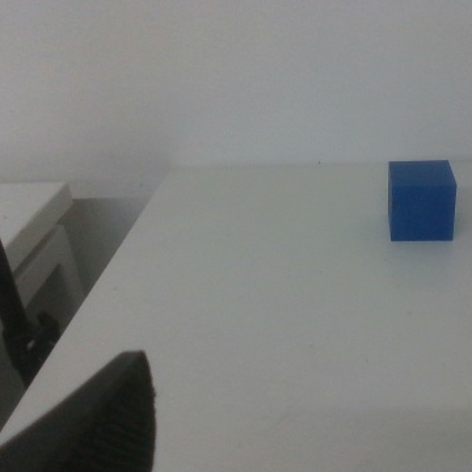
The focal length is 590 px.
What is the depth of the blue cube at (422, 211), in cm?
47.8
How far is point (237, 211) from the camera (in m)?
0.550
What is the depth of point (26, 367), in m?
0.469
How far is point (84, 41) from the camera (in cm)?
58.3
